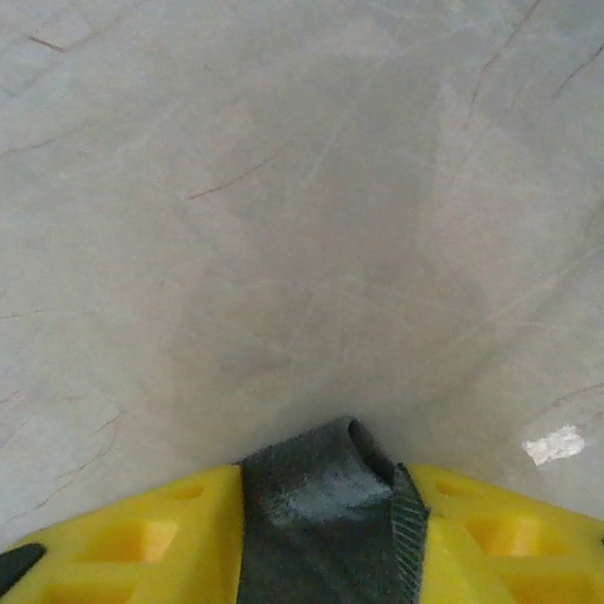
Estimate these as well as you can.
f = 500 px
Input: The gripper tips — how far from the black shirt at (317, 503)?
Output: Right now, the black shirt at (317, 503) is 0.004 m from the gripper tips.
